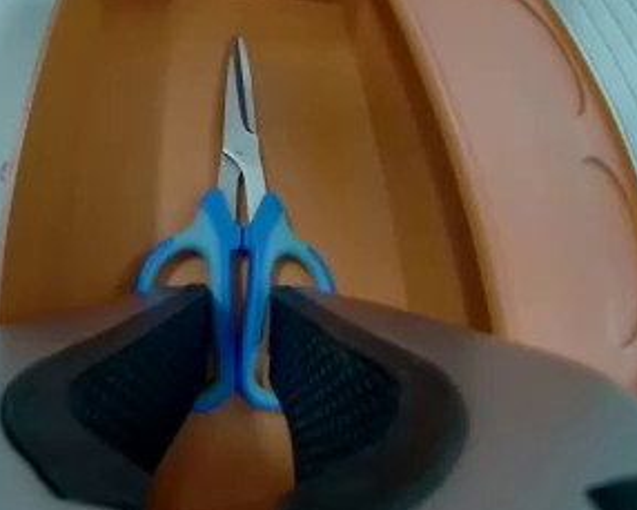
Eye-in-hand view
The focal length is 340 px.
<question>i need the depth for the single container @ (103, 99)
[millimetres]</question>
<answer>116 millimetres</answer>
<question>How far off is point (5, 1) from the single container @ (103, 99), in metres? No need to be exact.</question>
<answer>0.09 metres</answer>
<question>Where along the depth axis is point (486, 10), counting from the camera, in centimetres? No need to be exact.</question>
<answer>14 centimetres</answer>
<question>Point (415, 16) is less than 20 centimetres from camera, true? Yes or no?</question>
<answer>Yes</answer>
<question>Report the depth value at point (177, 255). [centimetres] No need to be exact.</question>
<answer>13 centimetres</answer>
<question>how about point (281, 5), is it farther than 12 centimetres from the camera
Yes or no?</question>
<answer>Yes</answer>
